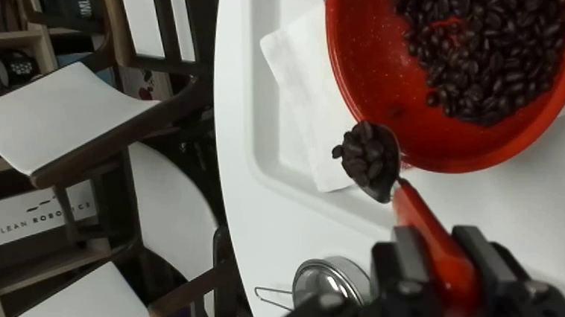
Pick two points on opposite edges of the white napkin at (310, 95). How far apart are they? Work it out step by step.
Actual span ≈ 13.8 cm
Edge pixels: (291, 22), (336, 190)
Span in the image = √((336 − 291)² + (190 − 22)²) = 174 px
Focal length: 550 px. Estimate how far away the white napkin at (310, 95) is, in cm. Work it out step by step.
Distance = focal length × actual span ÷ span in the image = 550 × 13.8 ÷ 174 = 43.6 cm
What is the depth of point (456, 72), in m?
0.335
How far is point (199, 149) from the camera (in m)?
1.663
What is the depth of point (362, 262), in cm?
46.2
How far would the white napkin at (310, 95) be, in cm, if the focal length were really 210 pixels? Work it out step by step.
Distance = focal length × actual span ÷ span in the image = 210 × 13.8 ÷ 174 = 16.7 cm
